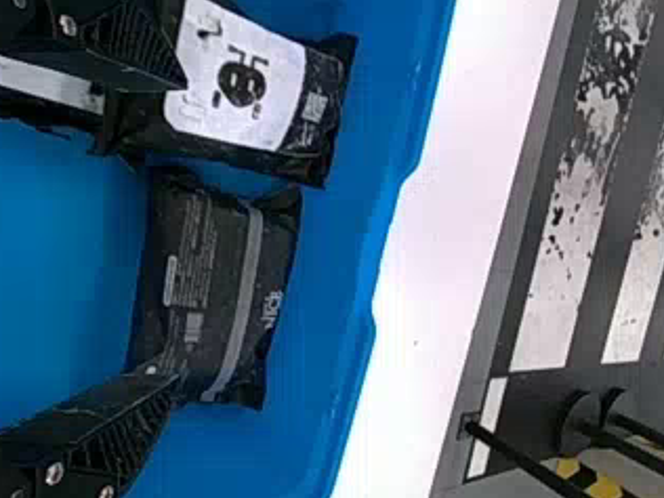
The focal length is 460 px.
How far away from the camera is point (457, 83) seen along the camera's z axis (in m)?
0.337

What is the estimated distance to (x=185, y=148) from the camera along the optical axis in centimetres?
21.4

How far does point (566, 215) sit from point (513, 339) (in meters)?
0.531

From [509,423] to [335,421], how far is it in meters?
1.850

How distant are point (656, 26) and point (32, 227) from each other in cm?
238.3

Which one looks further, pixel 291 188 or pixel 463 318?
pixel 463 318

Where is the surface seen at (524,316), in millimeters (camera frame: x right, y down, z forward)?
(746, 261, 1735)

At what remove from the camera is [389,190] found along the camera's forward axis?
24.2 cm

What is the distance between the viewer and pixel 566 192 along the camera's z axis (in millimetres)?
1722

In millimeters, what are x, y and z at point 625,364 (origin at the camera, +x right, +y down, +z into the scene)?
(1518, 600, 2288)

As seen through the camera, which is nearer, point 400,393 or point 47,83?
point 47,83

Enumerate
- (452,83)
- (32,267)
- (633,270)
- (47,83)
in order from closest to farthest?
1. (47,83)
2. (32,267)
3. (452,83)
4. (633,270)

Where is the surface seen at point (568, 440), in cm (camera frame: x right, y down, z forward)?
(110.4, 89.5, 207.3)

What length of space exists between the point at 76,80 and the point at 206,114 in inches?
2.05

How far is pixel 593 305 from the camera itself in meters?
2.002

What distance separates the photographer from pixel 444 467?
1.653 m

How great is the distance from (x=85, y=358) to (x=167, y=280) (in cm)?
6.9

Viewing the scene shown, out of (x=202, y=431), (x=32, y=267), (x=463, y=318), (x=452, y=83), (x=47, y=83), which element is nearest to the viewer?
(x=47, y=83)

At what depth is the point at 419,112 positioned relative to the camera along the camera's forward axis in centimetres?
23.5

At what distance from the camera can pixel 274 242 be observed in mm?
253

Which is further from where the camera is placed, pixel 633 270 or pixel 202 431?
pixel 633 270

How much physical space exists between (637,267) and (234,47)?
98.03 inches

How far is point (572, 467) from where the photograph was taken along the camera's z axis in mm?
2085
